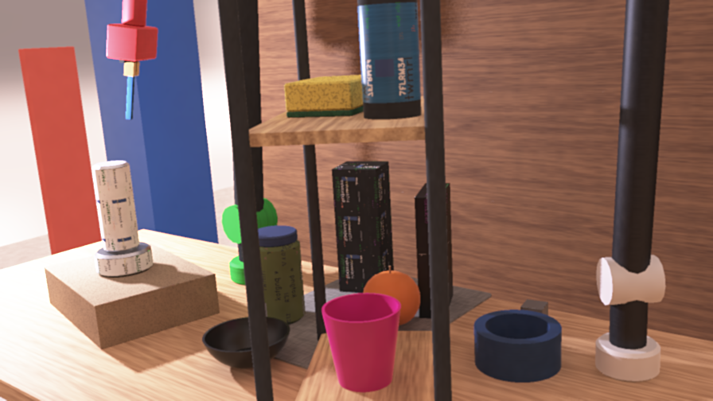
Figure out whether the jar at (x=282, y=273) or the spot at (x=247, y=356) is nearer the camera.
The spot at (x=247, y=356)

Figure out whether the can at (x=116, y=206) or the spot at (x=344, y=389) is nearer the camera.
The spot at (x=344, y=389)

Figure out whether the spot at (x=431, y=298) or the box at (x=131, y=297) is nearer the camera.
The spot at (x=431, y=298)

Figure out whether the spot at (x=239, y=258) or the spot at (x=161, y=242) is nearer the camera.
The spot at (x=239, y=258)

Figure out whether the spot at (x=368, y=178) or the spot at (x=412, y=269) is nearer the camera.
The spot at (x=368, y=178)

Give an estimate of the distance between the jar at (x=282, y=273) and the spot at (x=412, y=269).
62.5 cm

